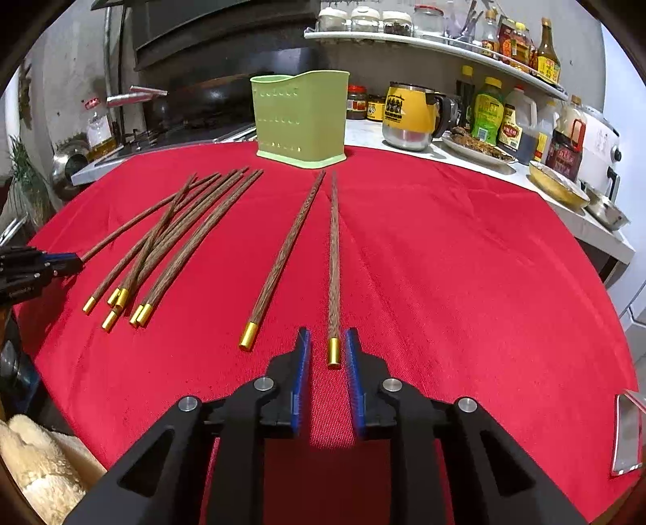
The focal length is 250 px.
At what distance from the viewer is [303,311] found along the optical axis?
150 mm

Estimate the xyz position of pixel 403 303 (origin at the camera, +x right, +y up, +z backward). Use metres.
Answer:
(0.050, -0.018, -0.154)

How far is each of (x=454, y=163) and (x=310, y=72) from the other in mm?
315

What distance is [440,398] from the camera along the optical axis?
0.109m

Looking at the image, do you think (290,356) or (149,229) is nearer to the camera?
(290,356)

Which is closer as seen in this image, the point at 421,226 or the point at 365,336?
the point at 365,336

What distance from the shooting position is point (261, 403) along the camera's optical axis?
6.9cm

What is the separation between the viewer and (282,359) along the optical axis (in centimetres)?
9.2

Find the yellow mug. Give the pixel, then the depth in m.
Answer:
(408, 117), 0.363 m

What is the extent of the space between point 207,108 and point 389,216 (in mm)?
637

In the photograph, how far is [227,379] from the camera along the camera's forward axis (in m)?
0.116

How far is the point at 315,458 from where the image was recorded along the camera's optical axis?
0.090 meters

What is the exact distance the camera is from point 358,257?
7.27 inches

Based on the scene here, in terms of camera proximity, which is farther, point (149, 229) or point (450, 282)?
point (149, 229)

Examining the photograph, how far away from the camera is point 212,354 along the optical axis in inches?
4.96

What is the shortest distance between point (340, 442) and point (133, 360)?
0.131 m

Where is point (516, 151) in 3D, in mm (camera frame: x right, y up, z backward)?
(575, 376, -516)

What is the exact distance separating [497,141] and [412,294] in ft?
2.560
